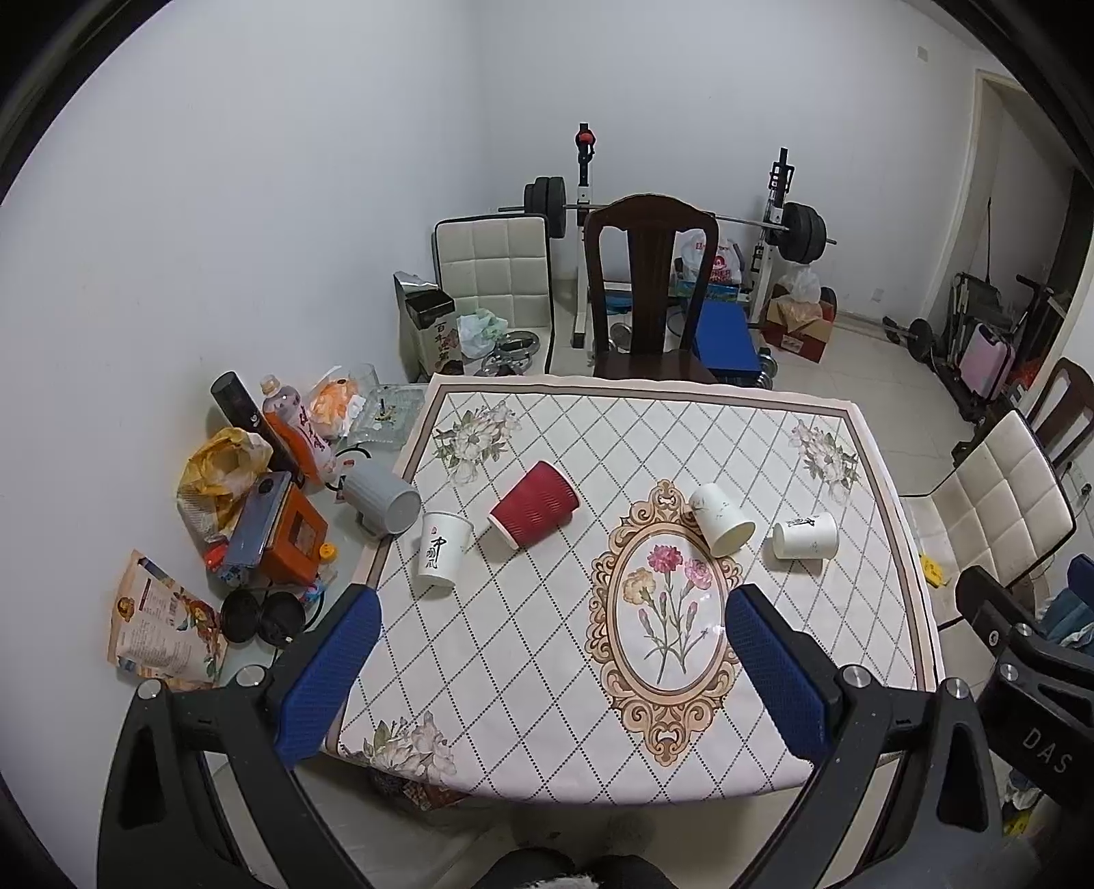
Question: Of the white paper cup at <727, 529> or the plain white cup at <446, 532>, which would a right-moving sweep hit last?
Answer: The white paper cup

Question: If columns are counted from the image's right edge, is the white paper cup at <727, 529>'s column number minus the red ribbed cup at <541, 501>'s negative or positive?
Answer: Negative

